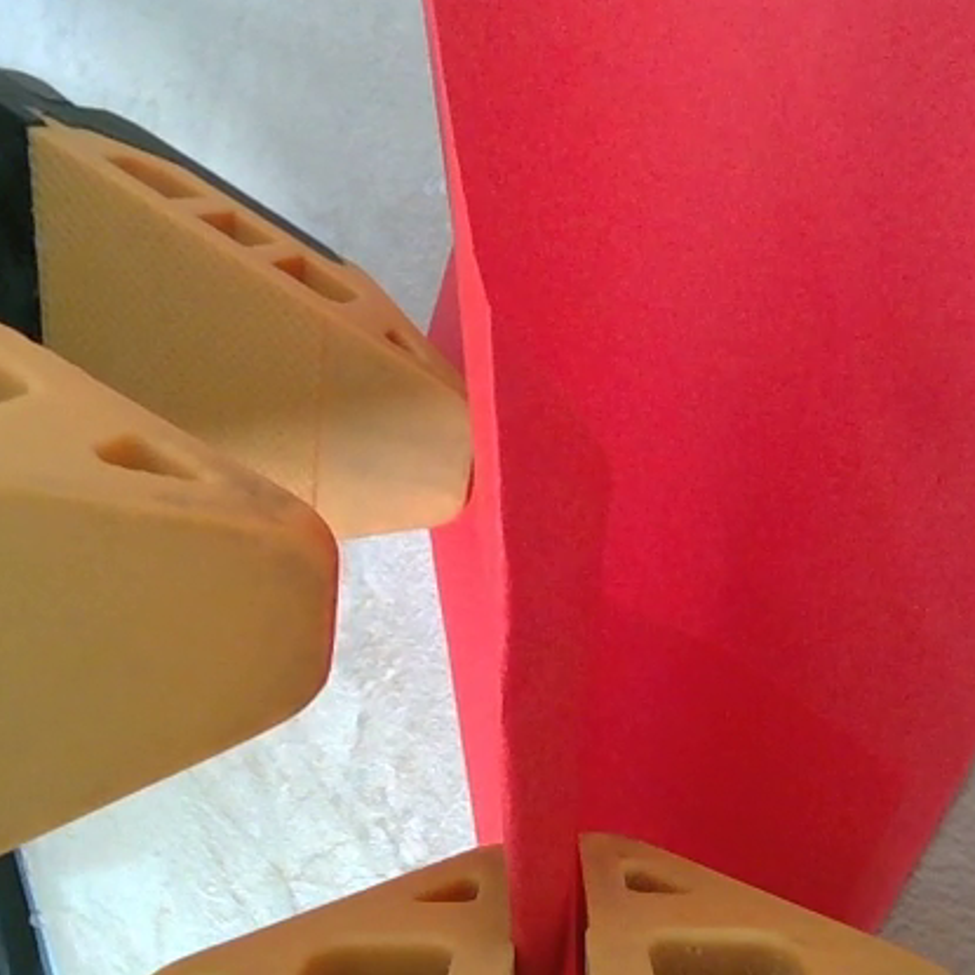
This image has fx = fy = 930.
Q: For the fingers to point straight at the red paper located at (844,280), how much horizontal and vertical travel is needed in cm?
A: right: 2.8, then up: 5.5
Q: How deep is the red paper located at (844,280) relative to the fingertips, in the gripper's pointing direction in cm?
A: 2.5
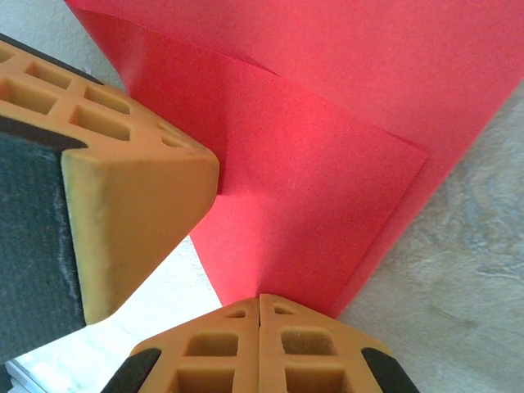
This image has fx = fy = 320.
Q: For the fingers to point straight at the bright red paper sheet located at (291,89), how much horizontal and vertical travel is needed in cm?
A: right: 0.6, then up: 6.2
